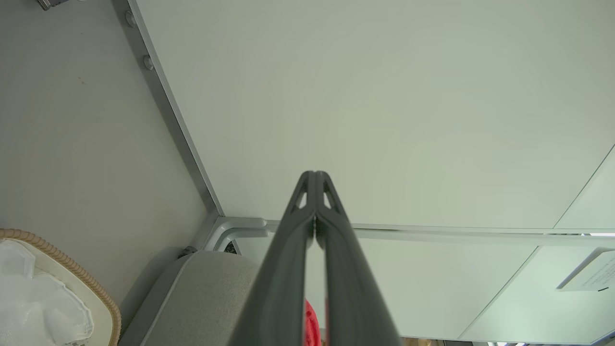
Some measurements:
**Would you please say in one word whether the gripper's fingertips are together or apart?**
Together

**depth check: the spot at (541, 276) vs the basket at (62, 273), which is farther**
When the spot at (541, 276) and the basket at (62, 273) are compared by camera distance, the farther is the spot at (541, 276).

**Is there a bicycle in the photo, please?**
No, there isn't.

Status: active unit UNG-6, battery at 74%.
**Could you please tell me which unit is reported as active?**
UNG-6

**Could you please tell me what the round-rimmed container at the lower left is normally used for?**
It is normally used for holding or storing things.

